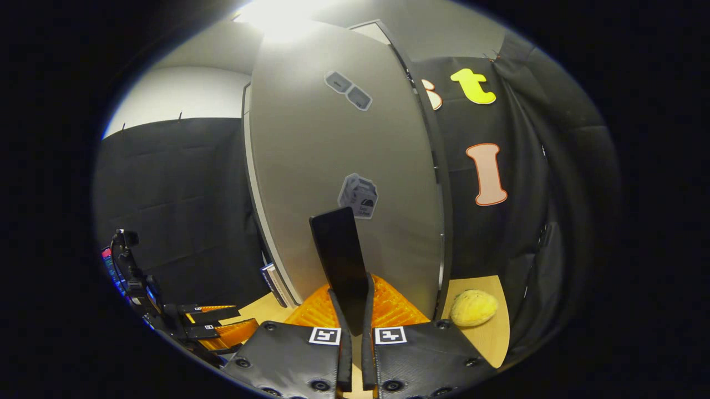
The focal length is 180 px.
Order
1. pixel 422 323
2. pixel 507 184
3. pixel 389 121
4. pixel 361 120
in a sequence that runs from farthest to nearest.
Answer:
1. pixel 507 184
2. pixel 389 121
3. pixel 361 120
4. pixel 422 323

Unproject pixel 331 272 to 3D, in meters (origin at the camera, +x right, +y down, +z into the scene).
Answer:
(-0.018, 0.053, 0.112)

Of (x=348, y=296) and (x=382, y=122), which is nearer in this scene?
(x=348, y=296)

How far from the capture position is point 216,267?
86.0 centimetres

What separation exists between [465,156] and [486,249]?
1.701ft

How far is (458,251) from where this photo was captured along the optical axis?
2.436 ft

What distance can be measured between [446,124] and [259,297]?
1819 millimetres

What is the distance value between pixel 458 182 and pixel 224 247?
4.916 ft

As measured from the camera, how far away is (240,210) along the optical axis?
116.4 centimetres

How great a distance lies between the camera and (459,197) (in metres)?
0.698

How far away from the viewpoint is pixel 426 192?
0.241 metres

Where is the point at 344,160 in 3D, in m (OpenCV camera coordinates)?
(-0.012, -0.043, 0.150)

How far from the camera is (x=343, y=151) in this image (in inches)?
5.88

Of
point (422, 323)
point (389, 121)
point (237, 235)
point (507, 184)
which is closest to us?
point (422, 323)

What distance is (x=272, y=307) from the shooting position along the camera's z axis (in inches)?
28.95

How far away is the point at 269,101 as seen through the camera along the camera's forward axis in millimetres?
104

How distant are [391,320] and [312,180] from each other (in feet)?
0.403

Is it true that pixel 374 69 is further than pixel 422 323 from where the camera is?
Yes

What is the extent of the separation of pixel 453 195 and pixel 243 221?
4.622ft

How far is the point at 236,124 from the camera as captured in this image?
1146mm

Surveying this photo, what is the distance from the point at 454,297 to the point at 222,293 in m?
1.424

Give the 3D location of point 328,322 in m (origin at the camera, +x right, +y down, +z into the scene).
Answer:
(-0.016, 0.073, 0.075)

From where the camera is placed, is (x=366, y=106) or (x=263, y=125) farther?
(x=366, y=106)
